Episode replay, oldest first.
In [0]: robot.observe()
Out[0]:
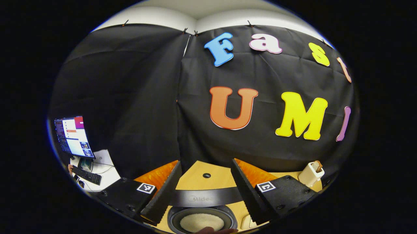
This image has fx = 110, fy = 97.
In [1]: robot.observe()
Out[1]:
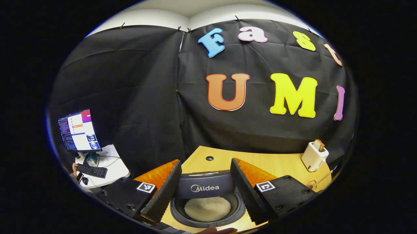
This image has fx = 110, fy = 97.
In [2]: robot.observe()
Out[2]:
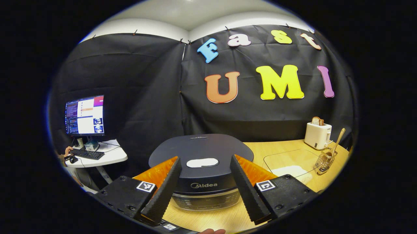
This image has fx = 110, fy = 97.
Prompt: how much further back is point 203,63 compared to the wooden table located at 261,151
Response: 347 mm farther.

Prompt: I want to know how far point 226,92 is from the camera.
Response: 752 mm, roughly.

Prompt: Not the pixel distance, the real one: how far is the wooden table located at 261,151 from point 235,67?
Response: 697 mm

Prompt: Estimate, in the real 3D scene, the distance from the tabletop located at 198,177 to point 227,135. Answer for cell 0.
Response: Straight line: 372 mm.

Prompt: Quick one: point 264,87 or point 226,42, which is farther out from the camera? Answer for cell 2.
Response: Point 226,42 is deeper.

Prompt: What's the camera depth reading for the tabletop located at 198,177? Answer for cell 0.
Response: Looks like 570 mm.

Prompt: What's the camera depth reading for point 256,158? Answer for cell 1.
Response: Depth: 599 mm.

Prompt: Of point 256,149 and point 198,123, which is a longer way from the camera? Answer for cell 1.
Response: Point 198,123 is farther.

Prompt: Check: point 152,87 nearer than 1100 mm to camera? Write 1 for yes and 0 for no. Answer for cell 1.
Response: 1

